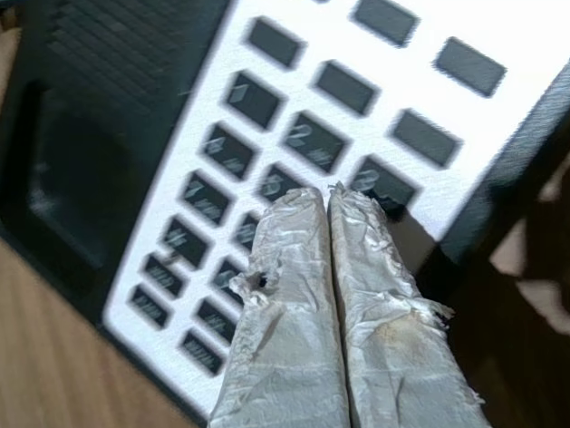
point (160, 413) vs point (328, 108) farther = point (160, 413)
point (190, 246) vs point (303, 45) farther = point (190, 246)
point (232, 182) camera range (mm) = 154
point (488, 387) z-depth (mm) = 170
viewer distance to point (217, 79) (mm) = 151
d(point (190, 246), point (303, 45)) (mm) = 63
